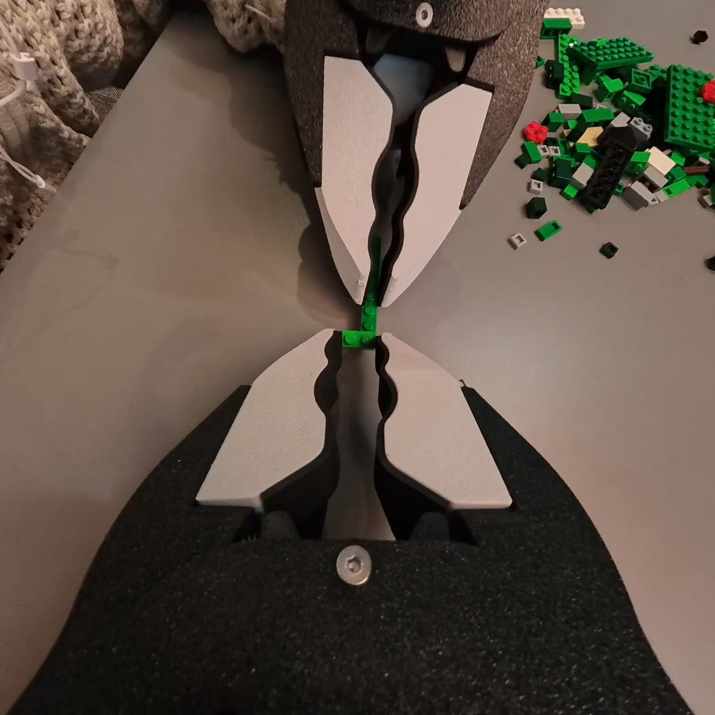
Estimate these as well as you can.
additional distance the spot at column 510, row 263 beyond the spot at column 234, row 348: 3.0 centimetres
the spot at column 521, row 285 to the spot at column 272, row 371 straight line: 16.1 centimetres
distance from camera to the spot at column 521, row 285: 18.4 centimetres
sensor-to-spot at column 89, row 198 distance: 16.8 centimetres
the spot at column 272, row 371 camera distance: 10.1 centimetres
